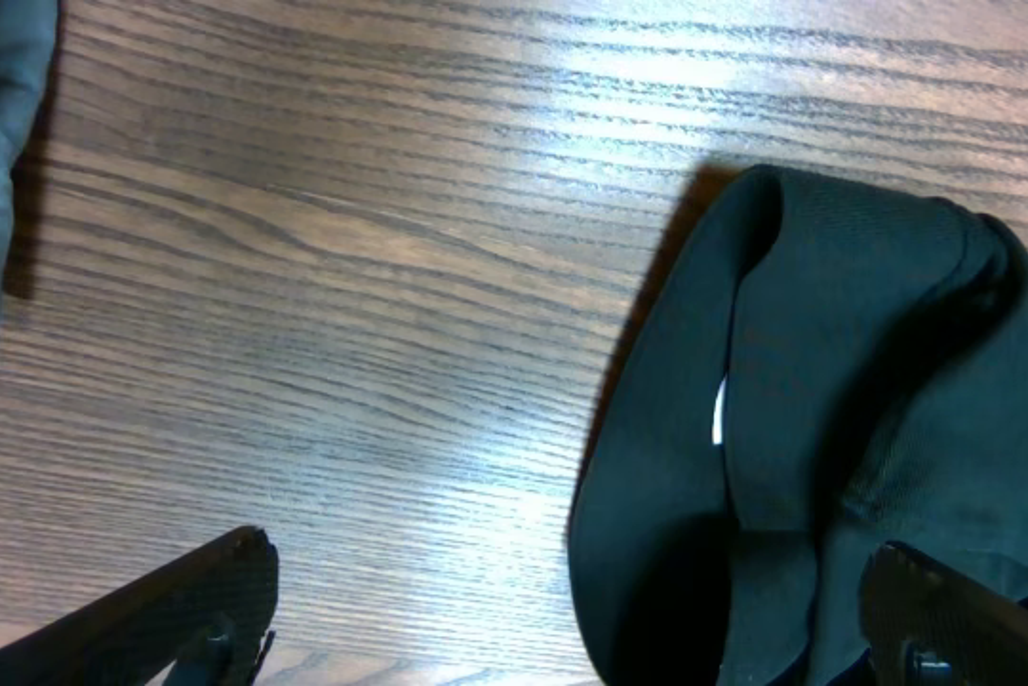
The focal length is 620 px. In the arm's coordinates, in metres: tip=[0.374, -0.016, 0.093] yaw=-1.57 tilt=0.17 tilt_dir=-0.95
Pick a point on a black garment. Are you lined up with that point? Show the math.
Black garment: at (954, 408)
Going straight down, the gripper lands at: (527, 340)
Gap right in the image ≈ 0.125 m
Gap up in the image ≈ -0.015 m
Image right, in the arm's axes = (cos(yaw), sin(yaw)) = (cos(-1.57), sin(-1.57)) = (0.001, -1.000)
Image up, in the arm's axes = (-sin(yaw), cos(yaw)) = (1.000, 0.001)
Move = gap right * image right + gap up * image up = 0.125 * (0.001, -1.000) + (-0.015) * (1.000, 0.001) = (-0.015, -0.125) m
Target = tip + move = (0.374, -0.016) + (-0.015, -0.125) = (0.359, -0.141) m
Length of the move = sqrt((-0.015)^2 + (-0.125)^2) = 0.126 m
Lined up (within 0.02 m)? 0.126 >= 0.02, so no
